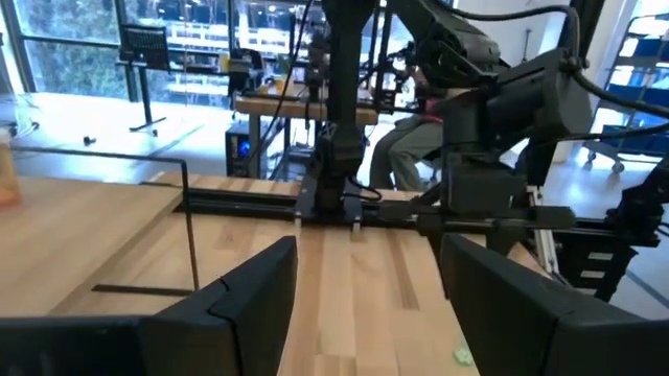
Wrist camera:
Input: Quick sanity check: is the orange medicine bottle at (x=10, y=194) closer than 700 millimeters to the end effector tips?
A: No
B: Yes
Output: B
